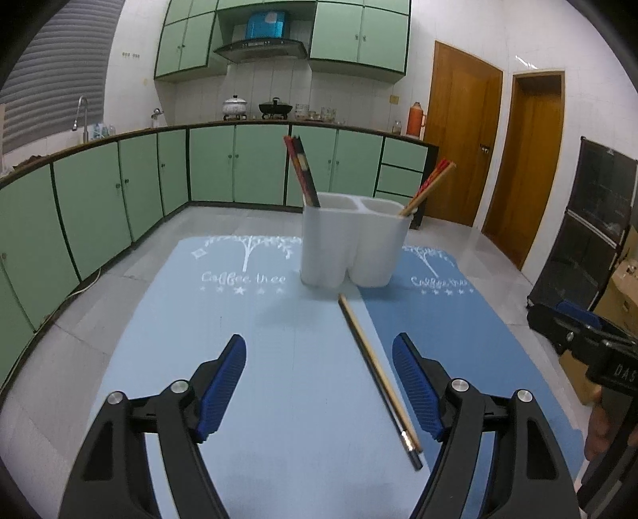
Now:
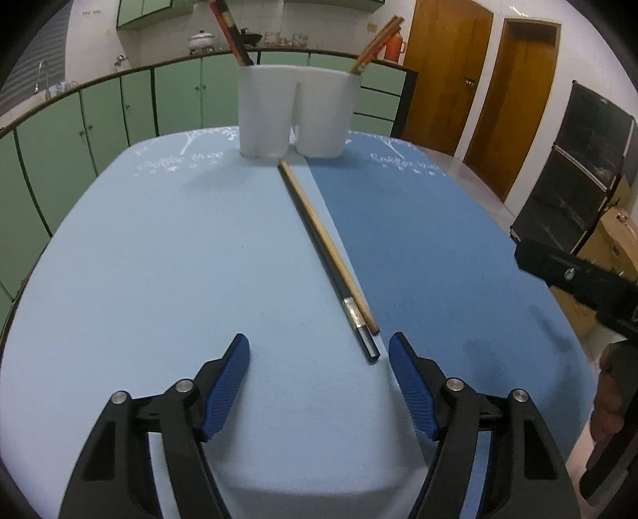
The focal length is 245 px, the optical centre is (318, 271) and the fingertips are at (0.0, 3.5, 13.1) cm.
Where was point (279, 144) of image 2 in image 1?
[337, 277]
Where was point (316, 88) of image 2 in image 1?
[372, 231]
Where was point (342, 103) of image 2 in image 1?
[394, 242]
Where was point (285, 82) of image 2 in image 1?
[347, 224]
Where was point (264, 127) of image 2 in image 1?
[326, 262]
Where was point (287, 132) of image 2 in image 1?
[345, 266]
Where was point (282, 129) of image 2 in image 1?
[341, 265]
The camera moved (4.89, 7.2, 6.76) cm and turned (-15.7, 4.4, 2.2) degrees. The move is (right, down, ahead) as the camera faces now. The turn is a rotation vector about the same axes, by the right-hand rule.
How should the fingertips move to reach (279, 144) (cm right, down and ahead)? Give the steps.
In image 1: (337, 277)
Lens distortion: too large to triangulate
Depth ≈ 28.0 cm
Right of the camera ≈ -5.0 cm
Down from the camera ≈ -16.2 cm
Offset = (right, down, depth) - fingertips = (-5.0, -16.2, 28.0) - (0.0, 3.5, 13.1) = (-5.0, -19.7, 14.9) cm
Between the fingers? no
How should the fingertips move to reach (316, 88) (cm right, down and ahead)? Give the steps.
In image 1: (372, 231)
Lens distortion: too large to triangulate
Depth ≈ 22.7 cm
Right of the camera ≈ -0.3 cm
Down from the camera ≈ -21.2 cm
Offset = (right, down, depth) - fingertips = (-0.3, -21.2, 22.7) - (0.0, 3.5, 13.1) = (-0.3, -24.7, 9.6) cm
Between the fingers? no
